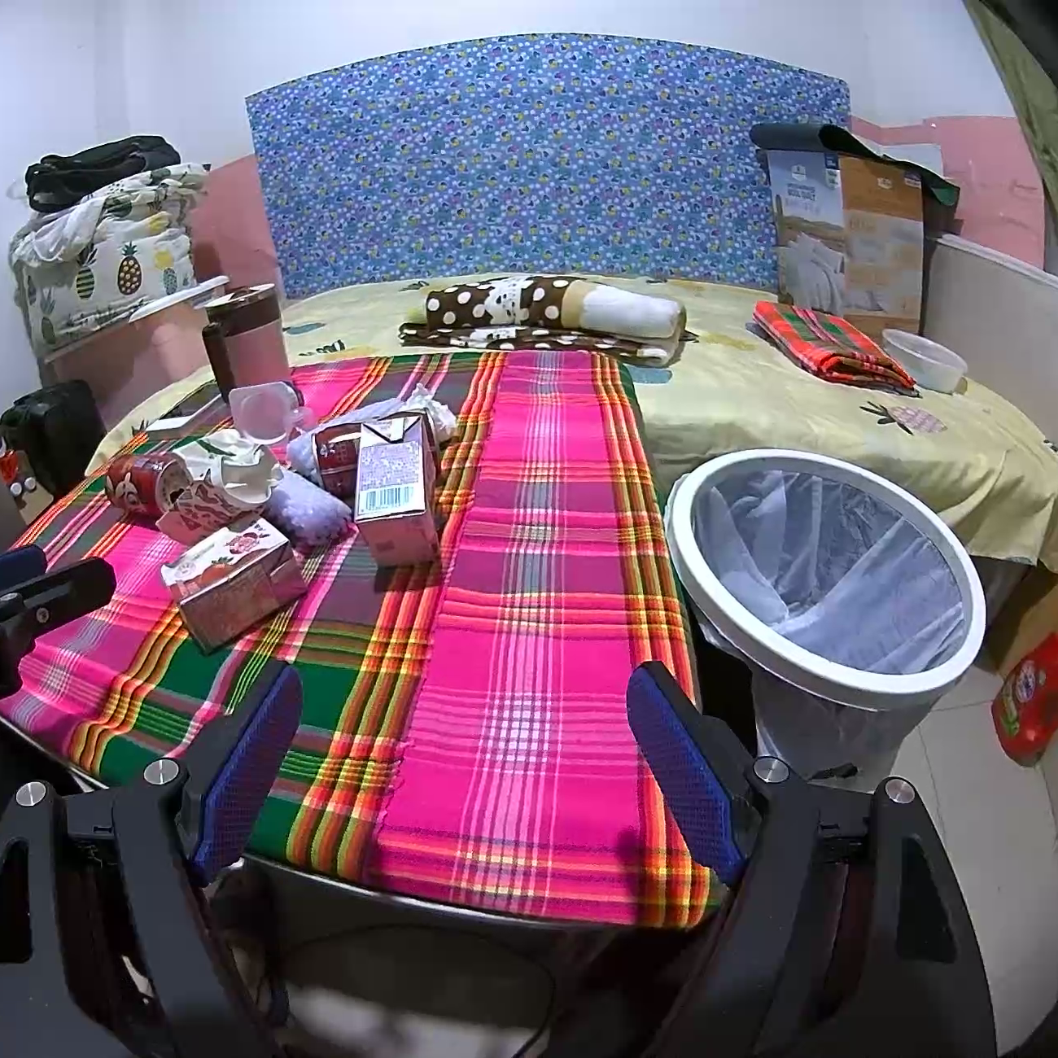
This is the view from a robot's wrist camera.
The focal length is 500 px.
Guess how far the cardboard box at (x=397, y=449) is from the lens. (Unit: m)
0.270 m, roughly.

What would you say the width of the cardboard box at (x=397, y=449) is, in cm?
Best guess: 4.0 cm.

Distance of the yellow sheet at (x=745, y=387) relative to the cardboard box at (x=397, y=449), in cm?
Approximately 62.9 cm.

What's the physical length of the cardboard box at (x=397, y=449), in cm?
8.5 cm, roughly.

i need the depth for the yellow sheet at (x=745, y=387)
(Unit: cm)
64.6 cm, roughly.

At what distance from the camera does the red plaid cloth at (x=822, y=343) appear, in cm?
Looks like 69.6 cm.

